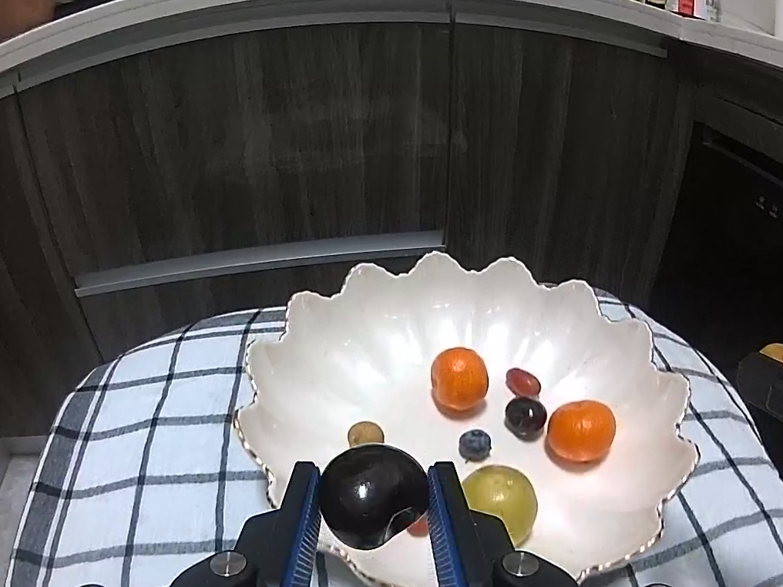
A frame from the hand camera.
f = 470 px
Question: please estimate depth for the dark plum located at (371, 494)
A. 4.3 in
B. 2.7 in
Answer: A. 4.3 in

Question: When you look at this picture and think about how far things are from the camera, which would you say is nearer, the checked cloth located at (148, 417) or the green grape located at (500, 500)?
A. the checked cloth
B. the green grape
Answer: B. the green grape

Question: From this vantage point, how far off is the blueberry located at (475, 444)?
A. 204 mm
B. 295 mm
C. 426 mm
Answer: B. 295 mm

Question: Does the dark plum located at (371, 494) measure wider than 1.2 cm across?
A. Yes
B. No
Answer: A. Yes

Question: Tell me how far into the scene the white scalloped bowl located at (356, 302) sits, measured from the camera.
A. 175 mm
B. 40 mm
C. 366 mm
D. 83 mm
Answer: C. 366 mm

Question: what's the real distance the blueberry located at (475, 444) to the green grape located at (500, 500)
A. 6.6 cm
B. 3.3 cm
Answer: A. 6.6 cm

